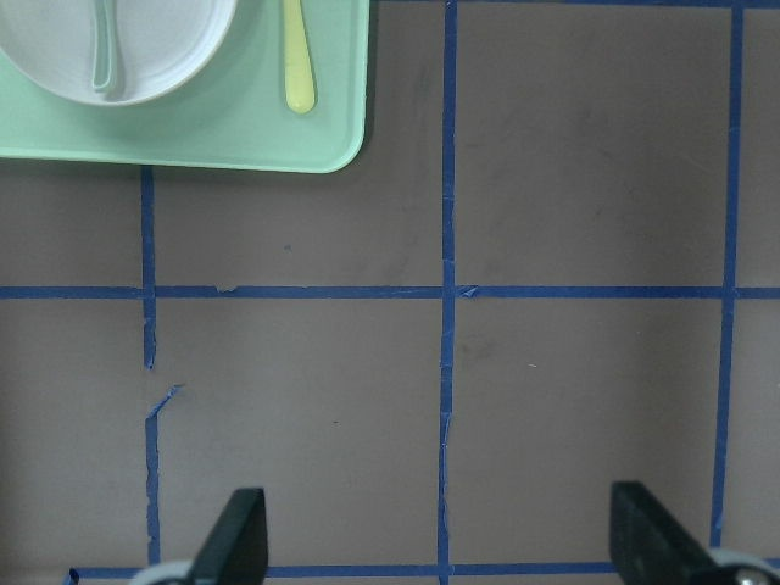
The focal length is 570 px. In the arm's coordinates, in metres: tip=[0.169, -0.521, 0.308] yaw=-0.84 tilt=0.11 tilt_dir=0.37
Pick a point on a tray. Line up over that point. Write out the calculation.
Tray: pixel (228, 121)
Spot straight below the gripper: (396, 363)
Gap right in the picture ≈ -0.130 m
Gap up in the picture ≈ 0.198 m
Picture right, in the arm's axes = (cos(yaw), sin(yaw)) = (cos(-0.84), sin(-0.84)) = (0.667, -0.745)
Picture up, in the arm's axes = (-sin(yaw), cos(yaw)) = (0.745, 0.667)
Move = gap right × picture right + gap up × picture up = -0.130 × (0.667, -0.745) + 0.198 × (0.745, 0.667) = (0.061, 0.229) m
Goal = tip + move = (0.169, -0.521) + (0.061, 0.229) = (0.230, -0.292) m
Length of the move = √(0.061² + 0.229²) = 0.237 m
Lined up already (within 0.02 m)? 0.237 ≥ 0.02, so no
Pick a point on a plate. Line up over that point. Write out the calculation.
Plate: pixel (168, 37)
Spot straight below the gripper: (396, 363)
Gap right in the picture ≈ -0.174 m
Gap up in the picture ≈ 0.264 m
Picture right, in the arm's axes = (cos(yaw), sin(yaw)) = (cos(-0.84), sin(-0.84)) = (0.667, -0.745)
Picture up, in the arm's axes = (-sin(yaw), cos(yaw)) = (0.745, 0.667)
Move = gap right × picture right + gap up × picture up = -0.174 × (0.667, -0.745) + 0.264 × (0.745, 0.667) = (0.081, 0.306) m
Goal = tip + move = (0.169, -0.521) + (0.081, 0.306) = (0.250, -0.215) m
Length of the move = √(0.081² + 0.306²) = 0.317 m
Lined up already (within 0.02 m)? 0.317 ≥ 0.02, so no
